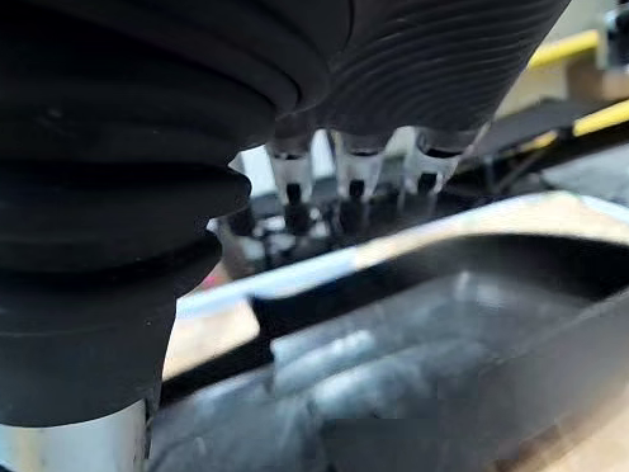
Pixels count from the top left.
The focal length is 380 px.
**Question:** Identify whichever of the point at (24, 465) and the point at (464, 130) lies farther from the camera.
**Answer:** the point at (464, 130)

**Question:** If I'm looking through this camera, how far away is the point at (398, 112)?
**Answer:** ~90 millimetres

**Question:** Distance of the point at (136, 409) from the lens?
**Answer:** ~70 millimetres

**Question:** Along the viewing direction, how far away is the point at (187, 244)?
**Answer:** ~64 millimetres

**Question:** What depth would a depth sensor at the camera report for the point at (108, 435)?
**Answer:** ~67 millimetres

